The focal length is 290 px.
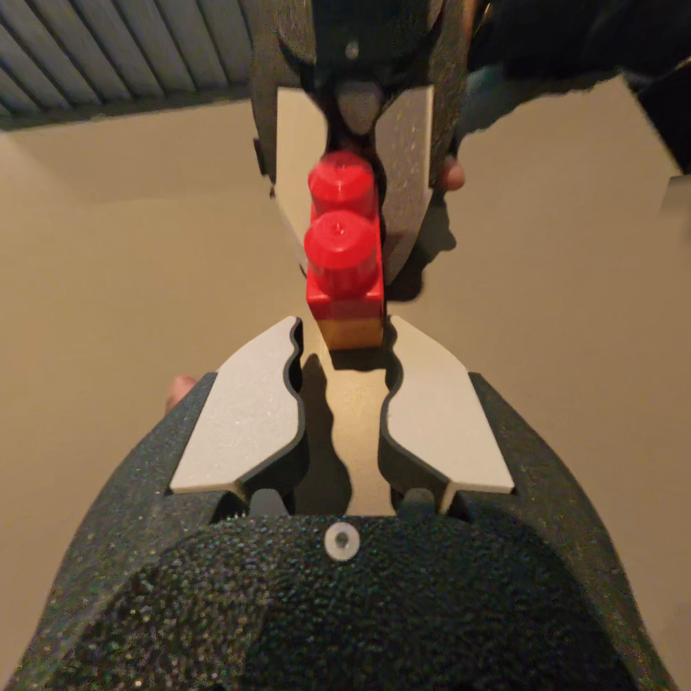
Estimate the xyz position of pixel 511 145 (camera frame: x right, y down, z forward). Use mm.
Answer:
(124, -150, 217)

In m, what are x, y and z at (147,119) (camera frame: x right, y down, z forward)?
(-0.186, -0.212, 0.272)

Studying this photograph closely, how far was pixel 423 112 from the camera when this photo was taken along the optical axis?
0.438 ft

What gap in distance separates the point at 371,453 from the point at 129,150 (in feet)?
1.065

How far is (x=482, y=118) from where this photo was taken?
23.1 centimetres

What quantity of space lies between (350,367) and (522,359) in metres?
0.093

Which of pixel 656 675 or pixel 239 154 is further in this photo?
pixel 239 154

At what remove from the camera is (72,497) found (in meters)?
0.151

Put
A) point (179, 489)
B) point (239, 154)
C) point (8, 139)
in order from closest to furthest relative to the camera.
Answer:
1. point (179, 489)
2. point (239, 154)
3. point (8, 139)

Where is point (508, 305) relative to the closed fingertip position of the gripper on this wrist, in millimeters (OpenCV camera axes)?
(96, -12, 26)

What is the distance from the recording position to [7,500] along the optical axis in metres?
0.153

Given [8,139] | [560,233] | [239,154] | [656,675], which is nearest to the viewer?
[656,675]

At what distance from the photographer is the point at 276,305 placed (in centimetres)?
18.3

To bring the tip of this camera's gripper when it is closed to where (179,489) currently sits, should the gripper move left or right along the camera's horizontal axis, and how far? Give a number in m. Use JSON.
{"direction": "left", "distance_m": 0.034}

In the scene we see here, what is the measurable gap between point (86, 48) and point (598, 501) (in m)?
0.485

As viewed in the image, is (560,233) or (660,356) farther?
(560,233)

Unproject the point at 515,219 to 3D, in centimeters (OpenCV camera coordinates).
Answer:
(11.2, -8.3, 19.1)

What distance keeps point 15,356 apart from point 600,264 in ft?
1.208

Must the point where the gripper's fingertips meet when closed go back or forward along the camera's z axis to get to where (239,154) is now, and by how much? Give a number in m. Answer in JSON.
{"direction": "forward", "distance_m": 0.099}

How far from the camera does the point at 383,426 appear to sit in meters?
0.075

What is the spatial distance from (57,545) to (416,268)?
0.242 m

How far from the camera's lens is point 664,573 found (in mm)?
118

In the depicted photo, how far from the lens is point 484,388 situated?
8.6cm

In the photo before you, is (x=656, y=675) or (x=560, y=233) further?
(x=560, y=233)

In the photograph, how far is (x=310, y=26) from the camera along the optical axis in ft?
0.406

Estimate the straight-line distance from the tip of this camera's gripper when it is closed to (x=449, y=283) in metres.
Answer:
0.078

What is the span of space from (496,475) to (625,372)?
0.462 ft
